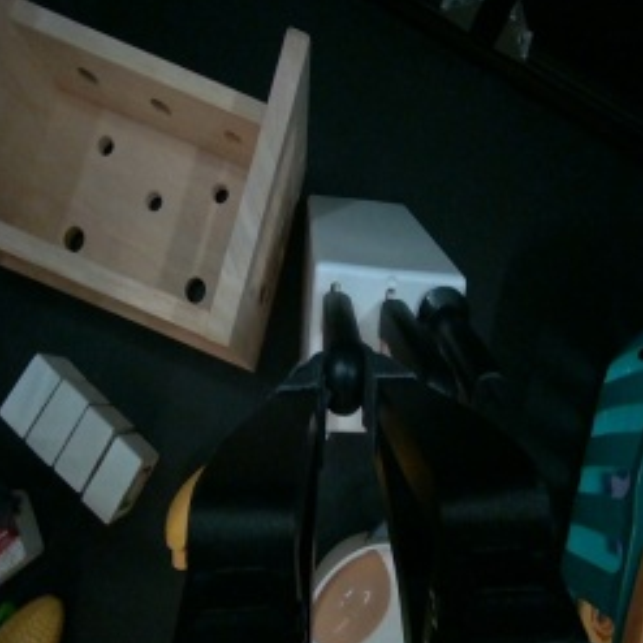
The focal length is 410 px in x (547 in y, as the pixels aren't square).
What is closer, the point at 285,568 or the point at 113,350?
the point at 285,568

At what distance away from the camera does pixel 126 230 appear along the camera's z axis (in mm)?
306

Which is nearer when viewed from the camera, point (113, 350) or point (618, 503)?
point (618, 503)

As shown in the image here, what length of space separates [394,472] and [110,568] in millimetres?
259

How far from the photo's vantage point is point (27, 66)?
27.6 cm

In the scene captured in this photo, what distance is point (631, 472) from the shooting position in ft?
0.81

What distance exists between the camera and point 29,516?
282 millimetres

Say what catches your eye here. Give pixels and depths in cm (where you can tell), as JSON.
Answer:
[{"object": "white knife block", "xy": [378, 251]}, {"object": "wooden rack", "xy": [144, 183], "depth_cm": 31.1}, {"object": "cleaver handle", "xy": [344, 339]}]

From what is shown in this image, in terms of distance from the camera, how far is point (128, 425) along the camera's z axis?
29.0 centimetres

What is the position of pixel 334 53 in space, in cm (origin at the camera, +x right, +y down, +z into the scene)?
(1.1, -17.1, 34.5)

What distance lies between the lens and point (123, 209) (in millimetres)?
307

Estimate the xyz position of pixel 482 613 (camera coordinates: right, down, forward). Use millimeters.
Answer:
(26, 35, 65)

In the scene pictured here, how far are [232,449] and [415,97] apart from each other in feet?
1.05

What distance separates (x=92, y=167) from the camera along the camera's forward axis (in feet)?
1.01

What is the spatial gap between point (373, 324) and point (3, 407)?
0.24m

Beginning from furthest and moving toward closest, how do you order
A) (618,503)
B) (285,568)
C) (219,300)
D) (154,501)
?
(154,501)
(618,503)
(219,300)
(285,568)

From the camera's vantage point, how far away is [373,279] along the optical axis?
0.636ft

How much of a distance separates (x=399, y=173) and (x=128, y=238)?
8.47 inches
